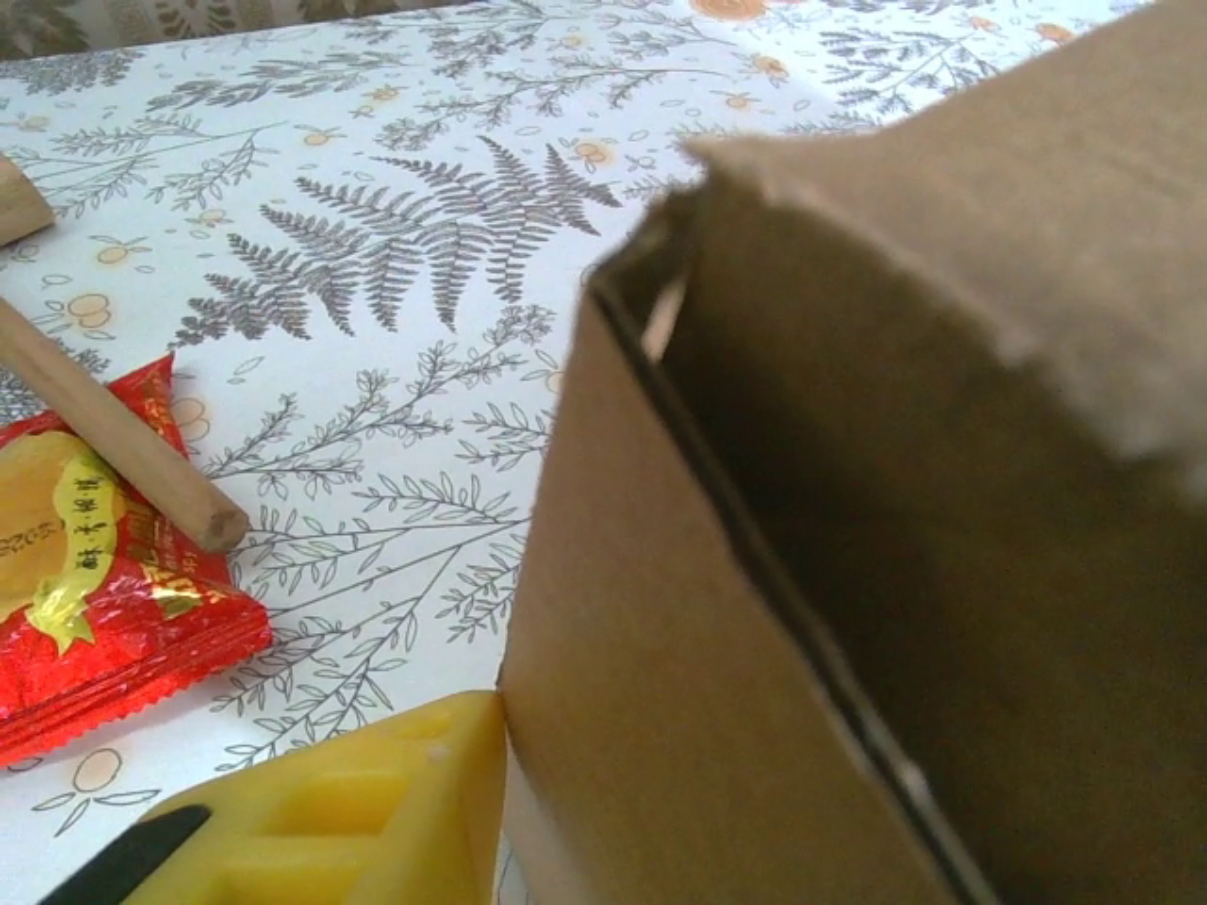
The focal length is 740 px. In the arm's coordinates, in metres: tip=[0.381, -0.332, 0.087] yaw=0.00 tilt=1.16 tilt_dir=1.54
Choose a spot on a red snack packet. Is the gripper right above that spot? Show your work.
Red snack packet: pixel (85, 568)
Going straight down, the gripper lands at: (598, 843)
Offset right in the image ≈ -0.104 m
Offset up in the image ≈ 0.042 m
Image right, in the arm's axes = (cos(yaw), sin(yaw)) = (cos(0.00), sin(0.00)) = (1.000, 0.000)
Image up, in the arm's axes = (-sin(yaw), cos(yaw)) = (0.000, 1.000)
Move = offset right × image right + offset up × image up = -0.104 × (1.000, 0.000) + 0.042 × (0.000, 1.000) = (-0.104, 0.042) m
Goal = tip + move = (0.381, -0.332) + (-0.104, 0.042) = (0.277, -0.290) m
Length of the move = √((-0.104)² + 0.042²) = 0.112 m
Lined up (within 0.02 m)? 0.112 ≥ 0.02, so no
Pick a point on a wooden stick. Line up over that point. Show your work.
Wooden stick: pixel (114, 440)
Going straight down, the gripper lands at: (598, 843)
Offset right in the image ≈ -0.114 m
Offset up in the image ≈ 0.076 m
Image right, in the arm's axes = (cos(yaw), sin(yaw)) = (cos(0.00), sin(0.00)) = (1.000, 0.000)
Image up, in the arm's axes = (-sin(yaw), cos(yaw)) = (0.000, 1.000)
Move = offset right × image right + offset up × image up = -0.114 × (1.000, 0.000) + 0.076 × (0.000, 1.000) = (-0.114, 0.076) m
Goal = tip + move = (0.381, -0.332) + (-0.114, 0.076) = (0.267, -0.256) m
Length of the move = √((-0.114)² + 0.076²) = 0.137 m
Lined up to begin with (within 0.02 m)? 0.137 ≥ 0.02, so no
